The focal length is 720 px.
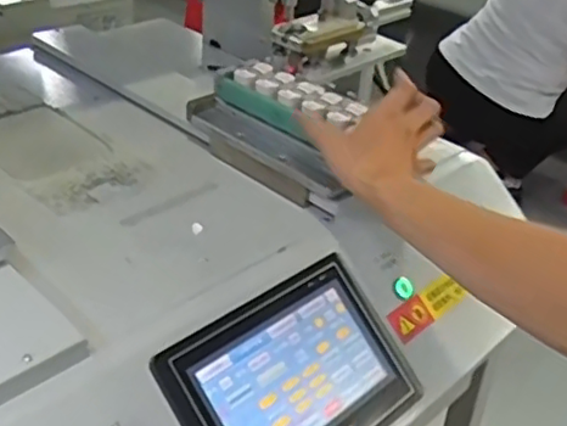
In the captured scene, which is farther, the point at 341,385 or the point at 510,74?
the point at 510,74

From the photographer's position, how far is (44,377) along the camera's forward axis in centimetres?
49.0

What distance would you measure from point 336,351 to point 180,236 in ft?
0.555

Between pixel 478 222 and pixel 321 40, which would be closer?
pixel 478 222

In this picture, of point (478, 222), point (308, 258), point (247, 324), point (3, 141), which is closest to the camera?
point (478, 222)

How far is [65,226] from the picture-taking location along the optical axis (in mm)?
643

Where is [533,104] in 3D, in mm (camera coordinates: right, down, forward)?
(711, -309, 2021)

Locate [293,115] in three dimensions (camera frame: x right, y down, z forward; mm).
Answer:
(10, -92, 670)

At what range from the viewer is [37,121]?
82.5cm

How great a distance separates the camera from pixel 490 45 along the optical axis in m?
2.055

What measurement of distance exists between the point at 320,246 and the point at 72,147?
0.307 m

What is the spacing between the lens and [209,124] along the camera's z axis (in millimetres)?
753

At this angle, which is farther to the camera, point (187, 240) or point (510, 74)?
point (510, 74)

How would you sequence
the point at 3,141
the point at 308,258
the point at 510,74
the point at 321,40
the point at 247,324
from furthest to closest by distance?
the point at 510,74 → the point at 321,40 → the point at 3,141 → the point at 308,258 → the point at 247,324

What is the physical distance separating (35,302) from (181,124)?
0.326 metres

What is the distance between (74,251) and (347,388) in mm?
256

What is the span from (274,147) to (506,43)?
1526mm

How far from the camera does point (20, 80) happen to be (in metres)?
0.914

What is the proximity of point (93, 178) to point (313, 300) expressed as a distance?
0.871 feet

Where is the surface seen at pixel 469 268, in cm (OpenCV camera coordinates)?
(12.6, 3.7, 48.6)

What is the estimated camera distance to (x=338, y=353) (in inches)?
23.51

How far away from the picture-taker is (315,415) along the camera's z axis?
1.843 ft

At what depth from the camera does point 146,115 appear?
830 mm
